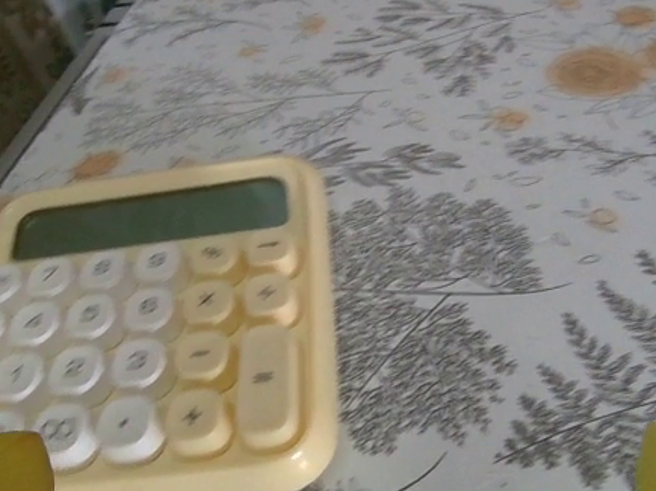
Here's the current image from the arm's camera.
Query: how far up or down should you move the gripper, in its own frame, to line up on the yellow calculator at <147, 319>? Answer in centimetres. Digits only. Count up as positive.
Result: -2.7
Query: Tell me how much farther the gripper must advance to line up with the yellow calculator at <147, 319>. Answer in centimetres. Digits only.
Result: 7.9
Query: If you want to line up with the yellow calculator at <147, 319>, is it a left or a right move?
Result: left
